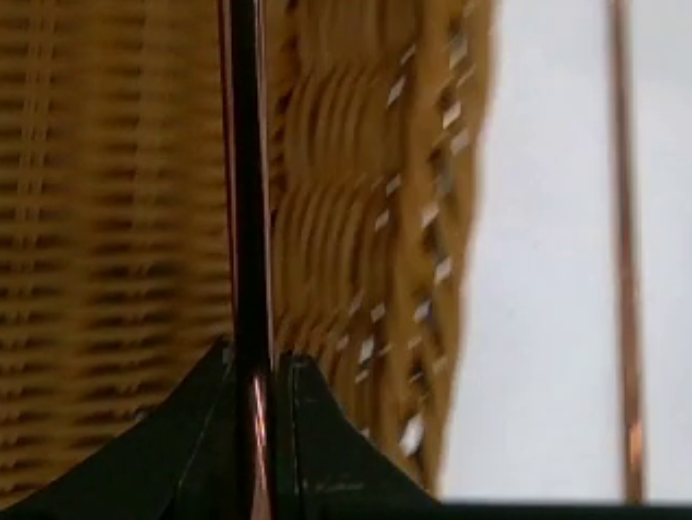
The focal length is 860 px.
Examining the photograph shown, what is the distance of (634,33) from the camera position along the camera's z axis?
0.277 m

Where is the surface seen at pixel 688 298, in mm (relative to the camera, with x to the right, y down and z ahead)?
(123, 14, 316)

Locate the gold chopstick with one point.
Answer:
[236, 66]

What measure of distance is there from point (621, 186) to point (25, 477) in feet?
0.666

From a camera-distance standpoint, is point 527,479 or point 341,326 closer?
point 341,326

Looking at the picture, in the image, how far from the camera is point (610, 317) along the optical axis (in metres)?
0.298

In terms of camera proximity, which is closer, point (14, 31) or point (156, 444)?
point (156, 444)

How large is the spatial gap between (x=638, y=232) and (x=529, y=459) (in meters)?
0.085

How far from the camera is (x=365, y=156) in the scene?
0.608 ft

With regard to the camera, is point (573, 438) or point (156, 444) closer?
point (156, 444)

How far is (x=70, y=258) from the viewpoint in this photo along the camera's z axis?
0.193 meters

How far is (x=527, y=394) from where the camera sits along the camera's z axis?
0.285m

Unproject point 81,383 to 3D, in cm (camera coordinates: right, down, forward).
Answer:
(-6.3, 2.9, 19.9)

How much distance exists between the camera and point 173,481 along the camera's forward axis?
8.7cm

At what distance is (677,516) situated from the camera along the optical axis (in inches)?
1.35

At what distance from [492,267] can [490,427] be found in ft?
0.175

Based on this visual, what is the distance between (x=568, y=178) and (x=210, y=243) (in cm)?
12.4

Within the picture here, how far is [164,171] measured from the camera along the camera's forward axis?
7.89 inches
